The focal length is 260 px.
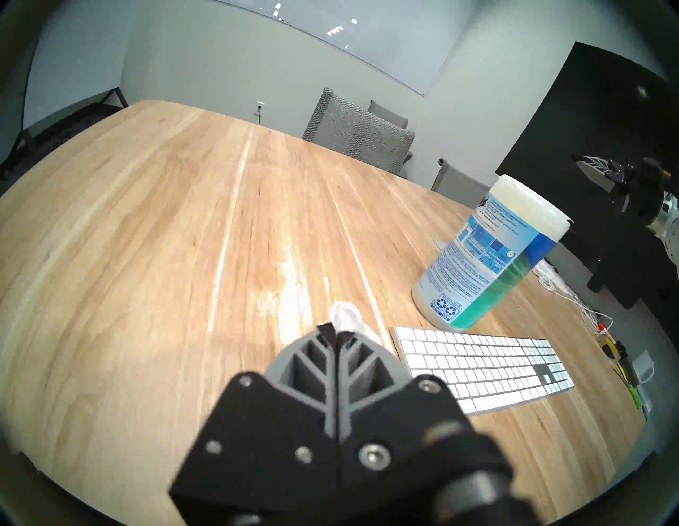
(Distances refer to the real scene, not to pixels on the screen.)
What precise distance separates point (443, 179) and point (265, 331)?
121.8cm

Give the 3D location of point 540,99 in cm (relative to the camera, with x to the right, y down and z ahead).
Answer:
(127.7, -101.8, 134.1)

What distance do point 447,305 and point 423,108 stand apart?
2836 mm

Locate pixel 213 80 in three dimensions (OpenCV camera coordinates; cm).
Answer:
(-110.6, -160.3, 204.8)

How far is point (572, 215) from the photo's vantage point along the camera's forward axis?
3.373 ft

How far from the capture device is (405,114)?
8.408 ft

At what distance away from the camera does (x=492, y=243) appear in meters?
0.292

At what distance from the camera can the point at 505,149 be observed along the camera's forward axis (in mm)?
1570

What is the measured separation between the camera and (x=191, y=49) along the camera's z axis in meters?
1.824

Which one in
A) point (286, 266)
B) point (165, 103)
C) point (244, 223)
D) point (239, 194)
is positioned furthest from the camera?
point (165, 103)

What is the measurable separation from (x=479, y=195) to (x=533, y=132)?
503 millimetres

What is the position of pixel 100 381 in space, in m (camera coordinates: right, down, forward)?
(-0.168, 0.085, 0.148)

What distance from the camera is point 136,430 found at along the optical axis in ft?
0.456

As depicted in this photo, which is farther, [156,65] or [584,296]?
[156,65]

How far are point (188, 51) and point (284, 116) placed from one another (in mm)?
1021

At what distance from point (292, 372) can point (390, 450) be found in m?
0.047

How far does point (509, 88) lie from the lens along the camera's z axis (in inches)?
61.89

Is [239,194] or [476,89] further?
[476,89]

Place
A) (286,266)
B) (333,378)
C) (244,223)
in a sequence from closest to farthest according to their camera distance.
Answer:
(333,378) < (286,266) < (244,223)

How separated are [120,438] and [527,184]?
1.718 metres

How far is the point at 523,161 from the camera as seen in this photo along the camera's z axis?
1303 mm

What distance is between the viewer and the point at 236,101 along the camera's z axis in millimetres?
2207

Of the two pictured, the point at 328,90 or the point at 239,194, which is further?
the point at 328,90
